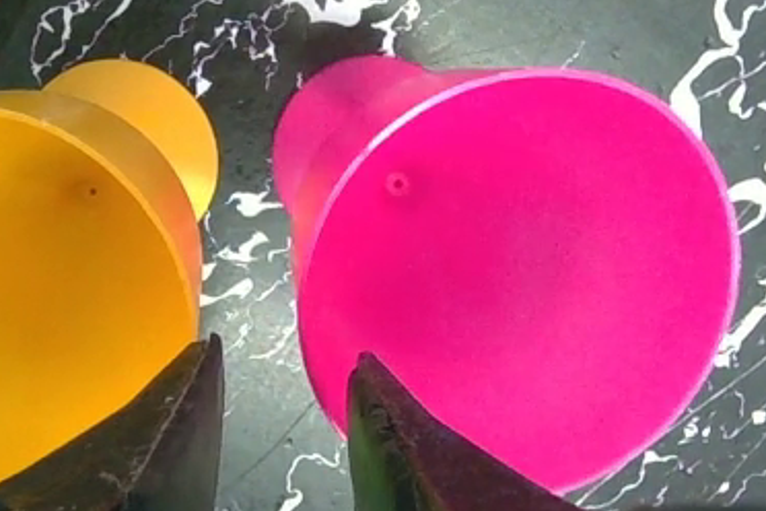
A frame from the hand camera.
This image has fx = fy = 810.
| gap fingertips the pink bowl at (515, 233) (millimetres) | 82 |
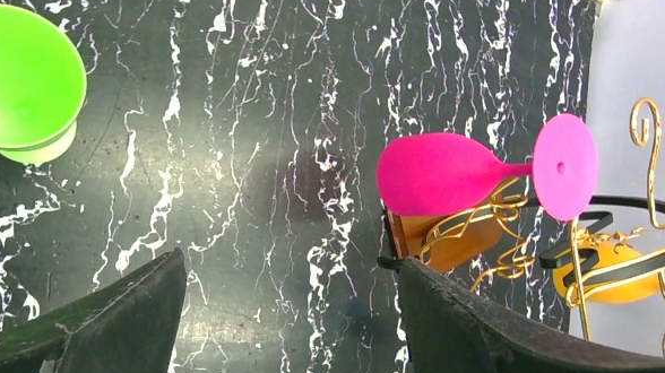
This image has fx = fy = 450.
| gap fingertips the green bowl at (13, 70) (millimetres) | 271 |
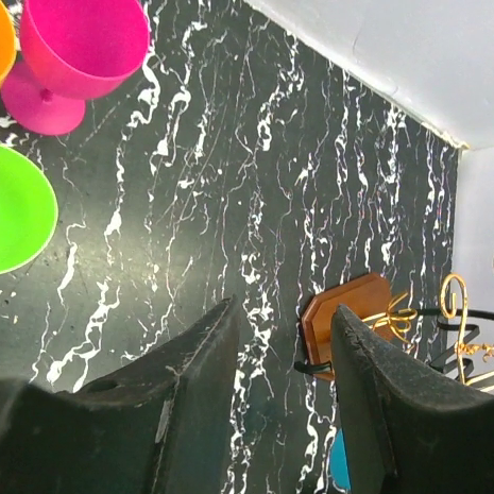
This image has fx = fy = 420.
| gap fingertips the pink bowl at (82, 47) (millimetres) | 325 |
